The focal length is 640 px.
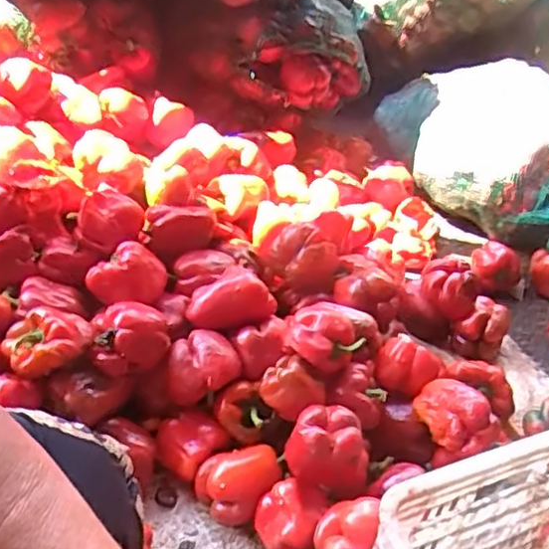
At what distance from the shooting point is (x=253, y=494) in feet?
2.698

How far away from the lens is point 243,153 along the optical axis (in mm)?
1256

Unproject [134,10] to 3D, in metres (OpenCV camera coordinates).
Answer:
(-0.280, -0.529, 1.281)

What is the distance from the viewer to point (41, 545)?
282 mm

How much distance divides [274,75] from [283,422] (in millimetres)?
815

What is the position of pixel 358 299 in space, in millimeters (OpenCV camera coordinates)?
(138, 42, 1055)

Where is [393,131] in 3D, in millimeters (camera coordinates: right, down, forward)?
(307, -368, 1648)

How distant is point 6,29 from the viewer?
1.200 m

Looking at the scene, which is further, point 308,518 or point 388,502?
point 308,518

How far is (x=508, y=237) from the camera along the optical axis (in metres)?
1.352

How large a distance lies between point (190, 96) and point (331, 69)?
12.64 inches

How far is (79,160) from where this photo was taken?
1057 mm

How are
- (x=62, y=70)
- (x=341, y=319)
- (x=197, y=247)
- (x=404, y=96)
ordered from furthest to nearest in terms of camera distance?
(x=404, y=96) > (x=62, y=70) > (x=197, y=247) > (x=341, y=319)

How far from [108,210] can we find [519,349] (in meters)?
0.754

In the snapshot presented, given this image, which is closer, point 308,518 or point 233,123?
point 308,518

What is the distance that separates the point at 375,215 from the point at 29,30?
29.79 inches

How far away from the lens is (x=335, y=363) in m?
0.885

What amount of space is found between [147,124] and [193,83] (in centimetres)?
18.9

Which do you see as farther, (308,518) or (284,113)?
(284,113)

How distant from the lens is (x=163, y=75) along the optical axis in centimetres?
138.0

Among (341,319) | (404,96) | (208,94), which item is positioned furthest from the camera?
(404,96)

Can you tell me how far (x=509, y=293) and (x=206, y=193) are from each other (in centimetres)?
63.9

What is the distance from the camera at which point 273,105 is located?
1.401m
